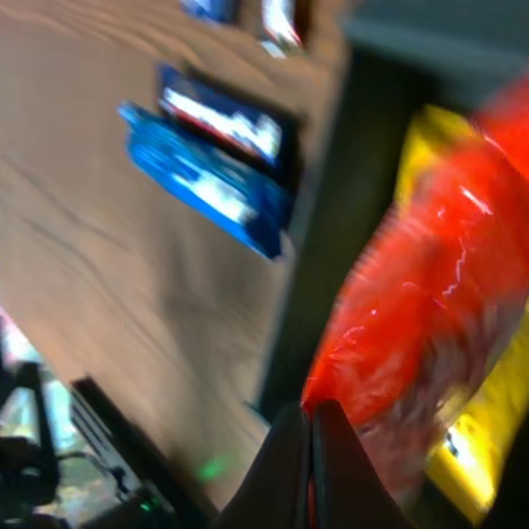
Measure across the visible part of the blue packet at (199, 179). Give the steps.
Actual size ≈ 4.1 cm
Opposite edges: (185, 201), (219, 152)
Apparent size = √((219 - 185)² + (201 - 152)²) = 60 px
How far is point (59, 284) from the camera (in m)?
0.61
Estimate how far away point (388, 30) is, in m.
0.16
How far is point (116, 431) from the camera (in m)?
0.52
